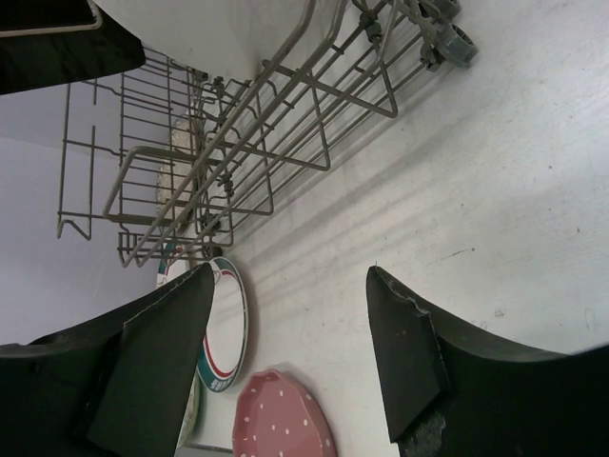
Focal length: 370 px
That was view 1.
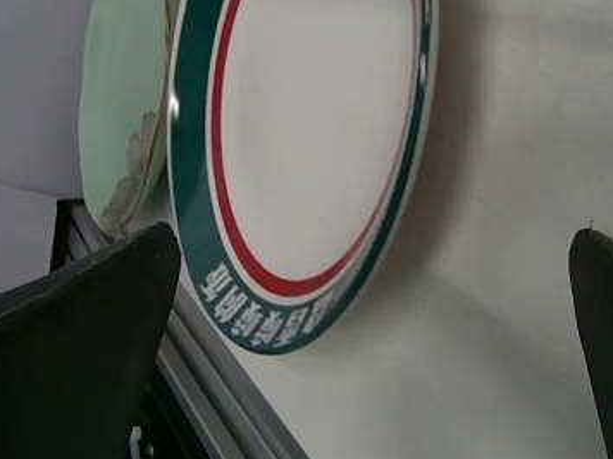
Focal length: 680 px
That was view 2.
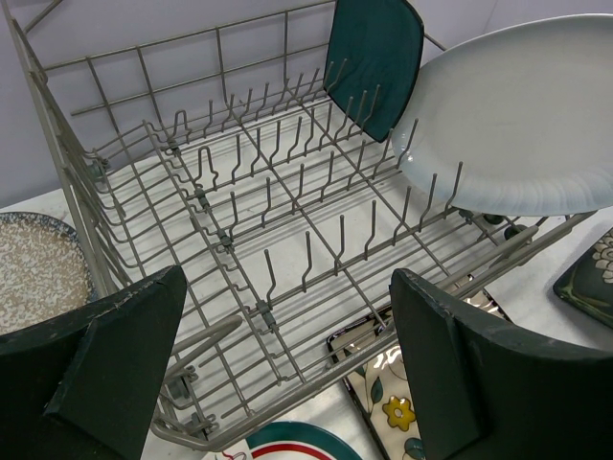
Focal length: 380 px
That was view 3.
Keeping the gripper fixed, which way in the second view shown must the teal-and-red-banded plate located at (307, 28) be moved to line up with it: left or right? right
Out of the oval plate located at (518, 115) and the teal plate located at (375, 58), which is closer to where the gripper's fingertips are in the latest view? oval plate
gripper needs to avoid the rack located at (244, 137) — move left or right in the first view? right
